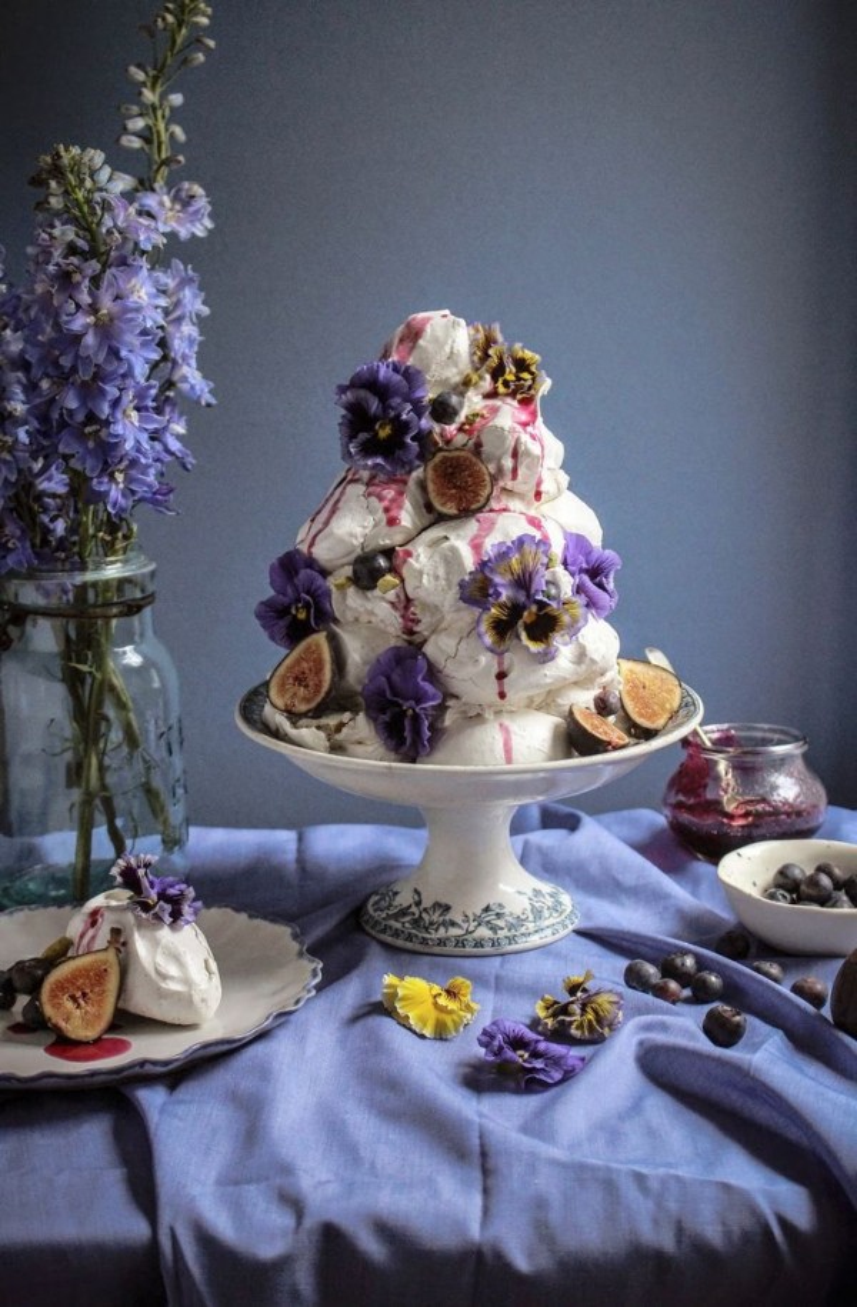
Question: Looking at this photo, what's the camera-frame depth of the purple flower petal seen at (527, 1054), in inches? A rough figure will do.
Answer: roughly 41 in

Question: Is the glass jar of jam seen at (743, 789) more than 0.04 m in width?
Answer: yes

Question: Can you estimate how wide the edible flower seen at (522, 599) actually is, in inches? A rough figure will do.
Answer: roughly 2 in

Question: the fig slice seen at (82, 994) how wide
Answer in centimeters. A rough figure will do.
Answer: roughly 4 cm

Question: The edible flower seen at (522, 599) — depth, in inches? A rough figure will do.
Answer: roughly 44 in

